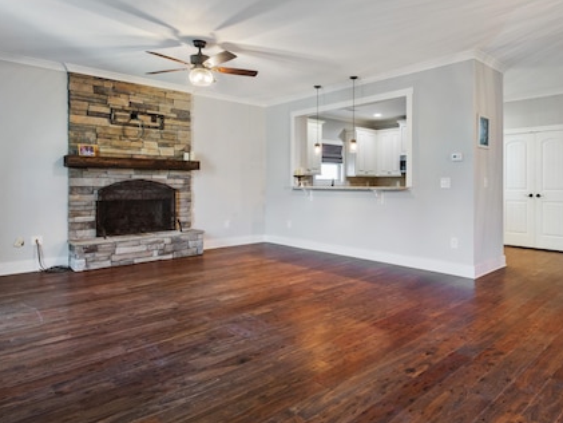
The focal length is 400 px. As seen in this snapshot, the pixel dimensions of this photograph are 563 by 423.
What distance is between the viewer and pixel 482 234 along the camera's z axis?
447cm

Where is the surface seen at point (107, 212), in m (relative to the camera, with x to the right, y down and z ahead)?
(-2.39, -0.01, 5.96)

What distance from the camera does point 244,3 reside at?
3.28m

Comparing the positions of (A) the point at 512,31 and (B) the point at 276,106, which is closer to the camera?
(A) the point at 512,31

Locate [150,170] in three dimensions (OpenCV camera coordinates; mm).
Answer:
(-1911, -631, 6208)

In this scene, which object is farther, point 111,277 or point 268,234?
point 268,234

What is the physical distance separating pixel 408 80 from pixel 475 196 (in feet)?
5.78

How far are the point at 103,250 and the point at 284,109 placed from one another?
3.61m

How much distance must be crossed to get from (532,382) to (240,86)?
542 centimetres

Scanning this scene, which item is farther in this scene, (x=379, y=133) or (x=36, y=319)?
(x=379, y=133)

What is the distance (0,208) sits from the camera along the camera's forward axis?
5.23 meters

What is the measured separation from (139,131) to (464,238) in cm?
478

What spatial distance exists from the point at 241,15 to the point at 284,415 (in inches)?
124

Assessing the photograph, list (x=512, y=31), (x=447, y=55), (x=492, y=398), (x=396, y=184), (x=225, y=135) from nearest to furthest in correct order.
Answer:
(x=492, y=398), (x=512, y=31), (x=447, y=55), (x=225, y=135), (x=396, y=184)

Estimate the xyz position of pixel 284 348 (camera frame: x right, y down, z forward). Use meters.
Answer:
(0.04, 0.93, 2.79)

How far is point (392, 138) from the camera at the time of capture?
8592 millimetres

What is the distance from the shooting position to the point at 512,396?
6.64 feet

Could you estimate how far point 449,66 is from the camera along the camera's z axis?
175 inches

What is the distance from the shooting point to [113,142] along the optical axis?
19.4 ft

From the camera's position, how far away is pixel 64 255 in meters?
5.67

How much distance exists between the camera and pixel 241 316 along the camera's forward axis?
136 inches

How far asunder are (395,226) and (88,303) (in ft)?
11.8

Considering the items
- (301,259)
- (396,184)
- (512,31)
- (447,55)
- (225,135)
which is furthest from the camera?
(396,184)
